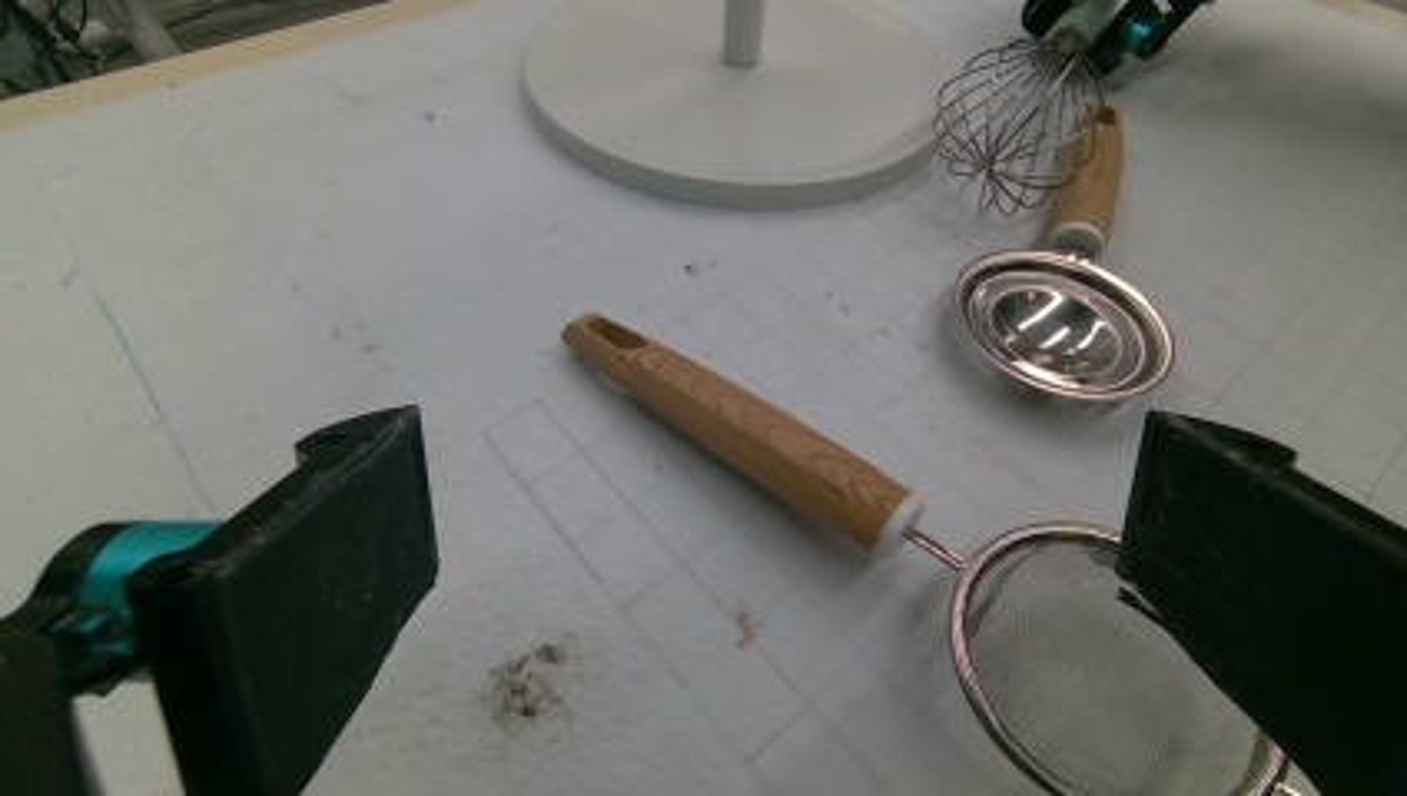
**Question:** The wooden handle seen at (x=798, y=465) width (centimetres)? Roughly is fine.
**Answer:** 2 cm

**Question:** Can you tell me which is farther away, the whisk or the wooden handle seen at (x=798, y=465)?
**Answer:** the whisk

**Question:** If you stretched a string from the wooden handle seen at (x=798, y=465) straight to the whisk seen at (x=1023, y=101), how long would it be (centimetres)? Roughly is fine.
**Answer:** 28 cm

